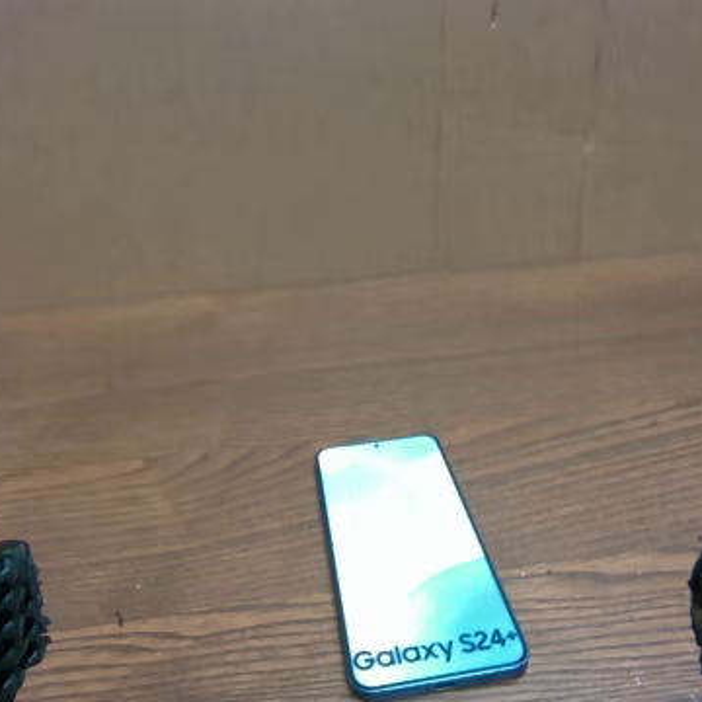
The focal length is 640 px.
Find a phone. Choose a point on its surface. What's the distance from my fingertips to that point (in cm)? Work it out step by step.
Where the fingertips would meet: pixel (340, 576), depth ≈ 9.5 cm
Phone: pixel (429, 624), depth ≈ 27.5 cm
Forward = object depth − fingertip depth = 27.5 − 9.5 = 18.0 cm
Right of the fingertips ≈ 3.7 cm
Down from the fingertips ≈ 8.5 cm
Total distance = √(forward² + right² + down²) = √(18.0² + 3.7² + 8.5²) = 20.2 cm
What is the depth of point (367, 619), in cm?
27.9
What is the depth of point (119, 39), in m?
0.520
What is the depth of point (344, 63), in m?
0.548
